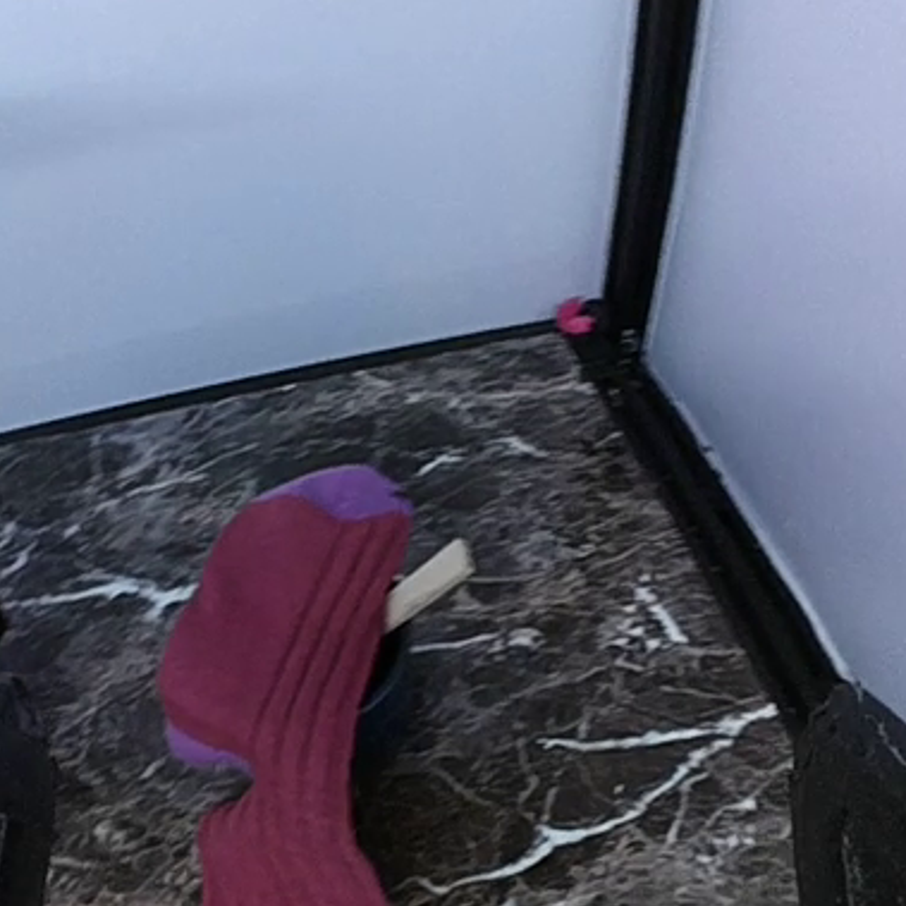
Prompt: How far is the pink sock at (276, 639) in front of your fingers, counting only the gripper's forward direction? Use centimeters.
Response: Approximately 15.1 cm.

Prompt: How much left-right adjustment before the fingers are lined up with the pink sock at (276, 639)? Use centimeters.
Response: 5.2 cm left.

